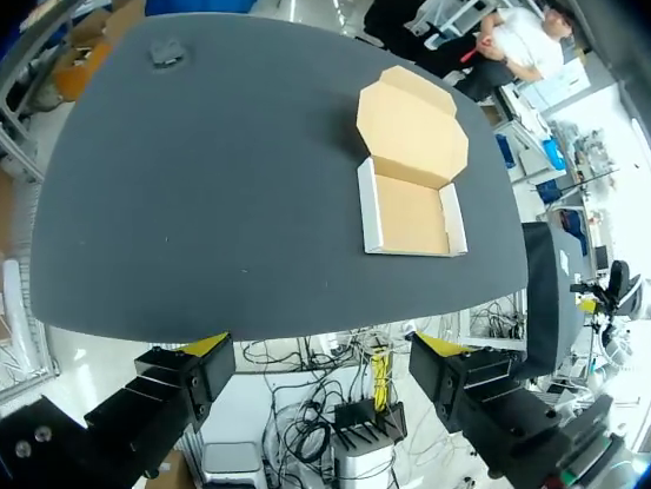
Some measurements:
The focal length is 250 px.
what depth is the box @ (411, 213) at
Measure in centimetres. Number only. 42.3
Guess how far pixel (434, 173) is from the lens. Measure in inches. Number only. 16.5
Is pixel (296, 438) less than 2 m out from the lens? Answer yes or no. yes
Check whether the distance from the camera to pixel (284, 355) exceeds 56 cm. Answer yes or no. yes
